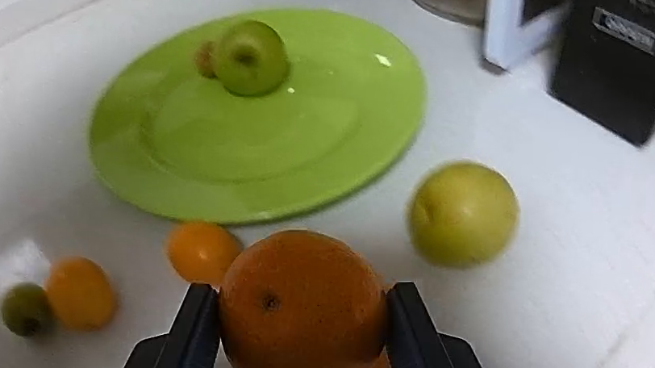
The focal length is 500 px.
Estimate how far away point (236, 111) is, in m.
0.329
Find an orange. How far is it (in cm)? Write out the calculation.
Position in the image: (301, 303)
Edge pixels: (219, 315), (385, 315)
Apparent span = 385 - 219 = 166 px
Actual span ≈ 3.8 cm
Distance = focal length · actual span / apparent span = 500 · 3.8 / 166 = 11.4 cm
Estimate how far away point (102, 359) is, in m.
0.210
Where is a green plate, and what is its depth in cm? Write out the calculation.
Position in the image: (175, 147)
Edge pixels: (92, 158), (422, 76)
Apparent span = √((422 - 92)² + (158 - 76)²) = 340 px
Actual span ≈ 21.4 cm
Distance = focal length · actual span / apparent span = 500 · 21.4 / 340 = 31.5 cm
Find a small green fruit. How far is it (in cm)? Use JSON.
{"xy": [22, 307], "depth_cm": 20.9}
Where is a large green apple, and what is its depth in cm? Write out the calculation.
Position in the image: (462, 219)
Edge pixels: (463, 161), (463, 266)
Apparent span = 266 - 161 = 105 px
Actual span ≈ 4.6 cm
Distance = focal length · actual span / apparent span = 500 · 4.6 / 105 = 21.9 cm
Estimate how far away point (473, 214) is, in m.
0.201
